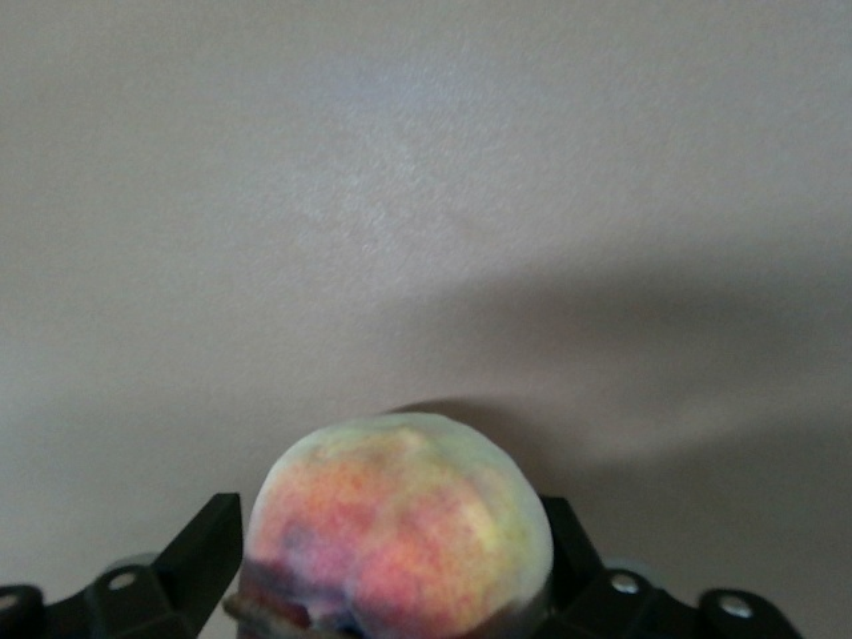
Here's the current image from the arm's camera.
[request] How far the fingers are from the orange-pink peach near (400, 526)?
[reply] It measures 59mm.
